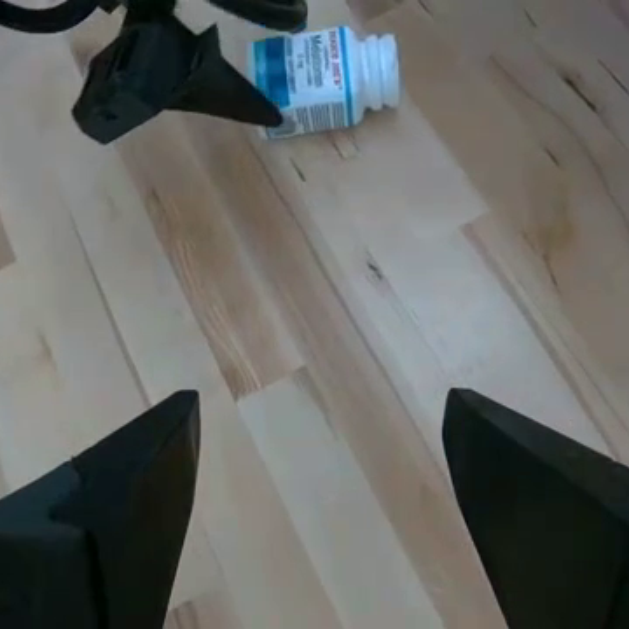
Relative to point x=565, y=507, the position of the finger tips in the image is higher.
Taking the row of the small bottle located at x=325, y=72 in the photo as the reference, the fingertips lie below it.
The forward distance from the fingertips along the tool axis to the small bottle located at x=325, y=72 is 24.5 cm.
